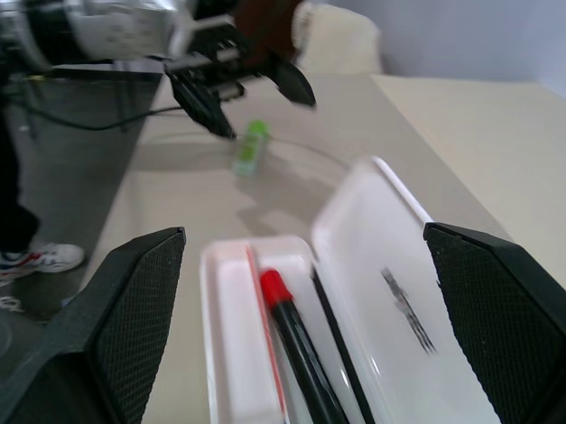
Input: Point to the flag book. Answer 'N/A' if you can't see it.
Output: N/A
